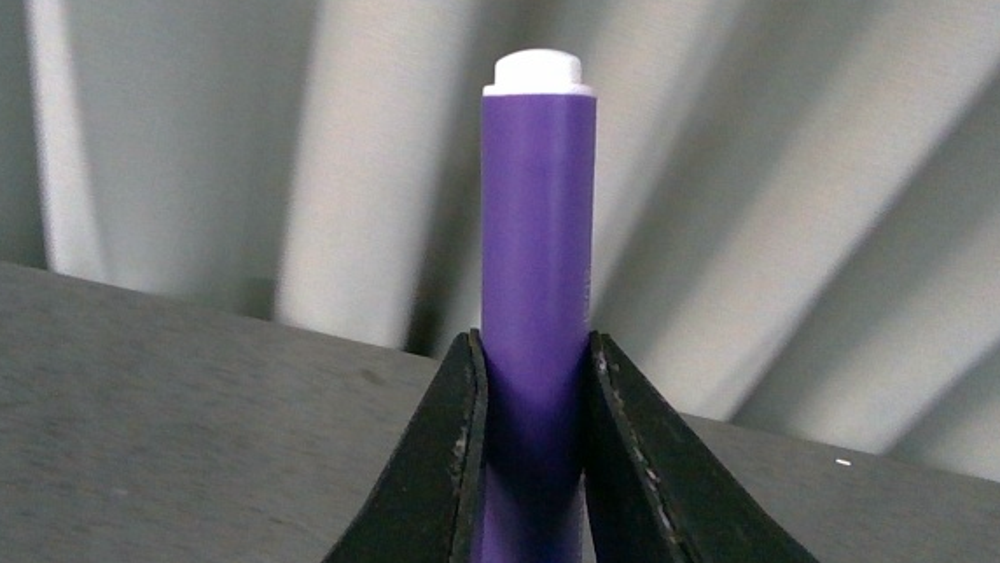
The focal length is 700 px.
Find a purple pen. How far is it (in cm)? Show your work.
Location: (539, 109)
Opposite edges: (483, 336), (586, 337)
Size in pixels = √((586 − 483)² + (337 − 336)²) = 103 px
Physical size ≈ 1.4 cm
Depth = focal length × physical size ÷ size in pixels = 700 × 1.4 ÷ 103 = 9.5 cm
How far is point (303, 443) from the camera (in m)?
0.378
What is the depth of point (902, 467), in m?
0.509
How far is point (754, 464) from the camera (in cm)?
46.6
